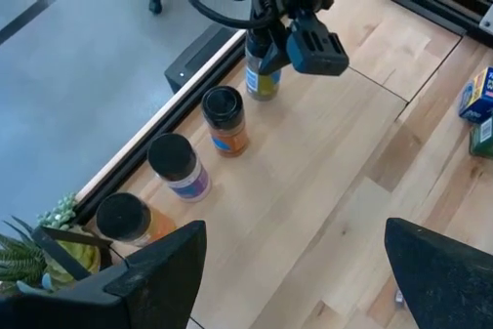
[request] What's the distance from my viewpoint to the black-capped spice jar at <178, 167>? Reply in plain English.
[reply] Looks like 305 millimeters.
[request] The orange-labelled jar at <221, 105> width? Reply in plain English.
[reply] I'd estimate 38 millimeters.
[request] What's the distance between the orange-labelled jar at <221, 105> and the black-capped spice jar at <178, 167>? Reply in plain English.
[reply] Straight line: 79 millimeters.
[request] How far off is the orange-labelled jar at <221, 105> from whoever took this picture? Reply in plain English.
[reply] Close to 330 millimeters.
